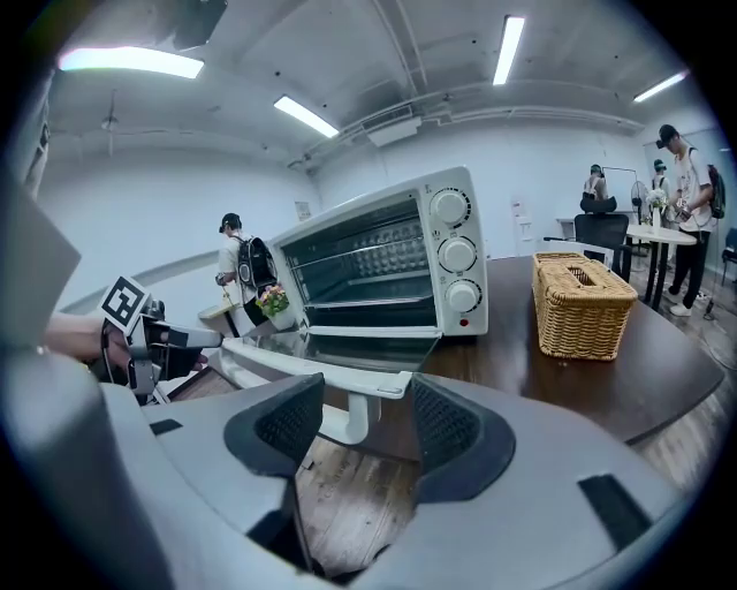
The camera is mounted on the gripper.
depth margin the point at (371, 184) over the point at (288, 440) - 3.4 m
proximity winner the point at (475, 406) vs the point at (374, 136) - the point at (475, 406)
range to the point at (327, 191) - 3.9 m
distance camera to the point at (339, 189) - 3.7 m
estimated 3D distance, the point at (374, 136) to the point at (327, 191) - 1.8 m
